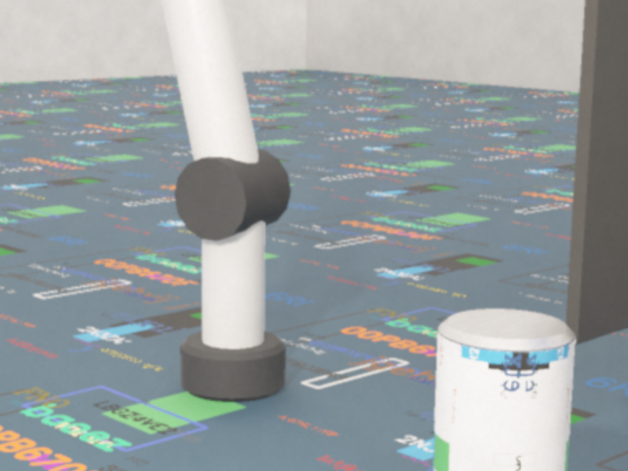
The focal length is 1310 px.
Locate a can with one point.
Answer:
(500, 442)

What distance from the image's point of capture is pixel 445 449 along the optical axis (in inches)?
24.92

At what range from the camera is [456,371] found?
621 millimetres

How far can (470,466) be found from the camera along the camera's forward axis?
62.2 cm

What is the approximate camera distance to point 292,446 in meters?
0.81

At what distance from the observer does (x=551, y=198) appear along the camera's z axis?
5.868 feet

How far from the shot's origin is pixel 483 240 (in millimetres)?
1483
